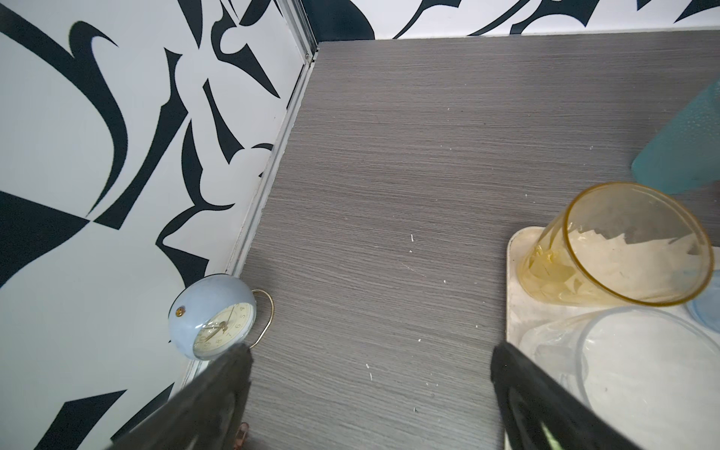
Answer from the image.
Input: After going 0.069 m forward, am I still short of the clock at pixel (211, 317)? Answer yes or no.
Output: Yes
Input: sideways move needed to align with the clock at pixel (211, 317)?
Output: Roughly 16.3 cm to the left.
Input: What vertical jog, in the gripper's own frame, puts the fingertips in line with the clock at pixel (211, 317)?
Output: Go 12.0 cm down.
